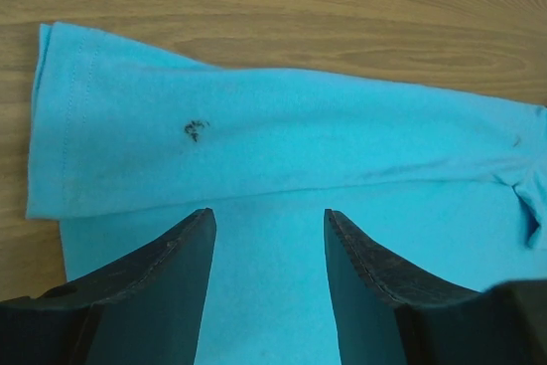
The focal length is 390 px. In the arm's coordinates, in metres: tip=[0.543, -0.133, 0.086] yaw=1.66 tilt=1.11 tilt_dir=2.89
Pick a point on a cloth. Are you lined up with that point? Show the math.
Cloth: at (476, 186)
Spot straight below the gripper: (204, 218)
Gap right in the picture ~ 0.254 m
Gap up in the picture ~ 0.026 m
Picture right, in the arm's axes = (cos(yaw), sin(yaw)) = (cos(1.66), sin(1.66)) = (-0.089, 0.996)
Picture up, in the arm's axes = (-sin(yaw), cos(yaw)) = (-0.996, -0.089)
Move = gap right * picture right + gap up * picture up = 0.254 * (-0.089, 0.996) + 0.026 * (-0.996, -0.089) = (-0.049, 0.251) m
New position = tip + move = (0.543, -0.133) + (-0.049, 0.251) = (0.494, 0.118) m
Distance to move = sqrt((-0.049)**2 + 0.251**2) = 0.256 m
Lined up (within 0.02 m)? 0.256 >= 0.02, so no
